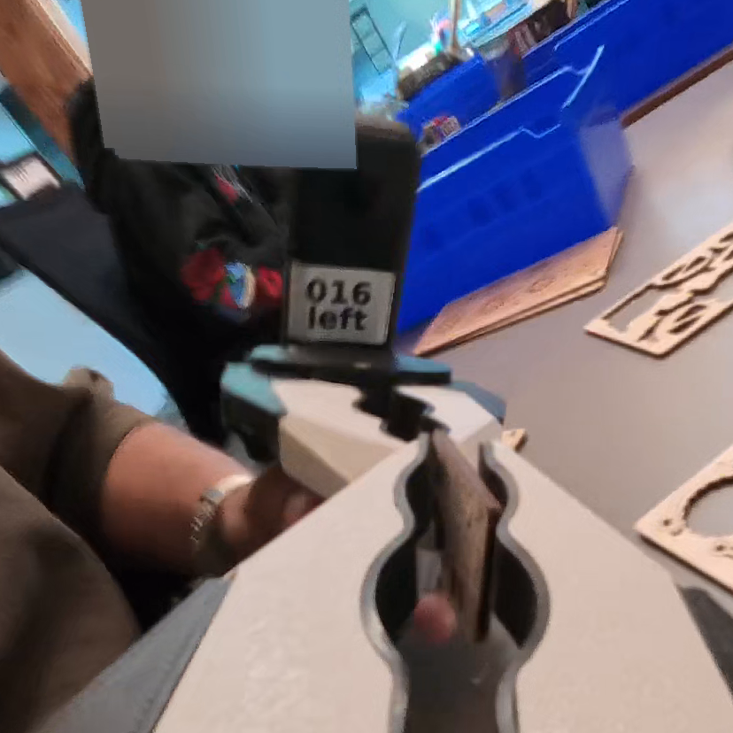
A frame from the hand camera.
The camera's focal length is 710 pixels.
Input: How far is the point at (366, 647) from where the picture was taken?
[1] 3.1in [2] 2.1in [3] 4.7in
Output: [1]
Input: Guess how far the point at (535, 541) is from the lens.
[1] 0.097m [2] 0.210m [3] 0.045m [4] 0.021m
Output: [1]
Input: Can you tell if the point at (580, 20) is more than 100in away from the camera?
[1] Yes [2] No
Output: [2]
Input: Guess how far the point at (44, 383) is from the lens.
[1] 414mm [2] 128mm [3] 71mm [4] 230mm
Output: [1]
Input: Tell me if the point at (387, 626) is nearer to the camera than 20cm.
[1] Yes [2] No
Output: [1]
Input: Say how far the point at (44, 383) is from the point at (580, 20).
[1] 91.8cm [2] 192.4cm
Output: [1]
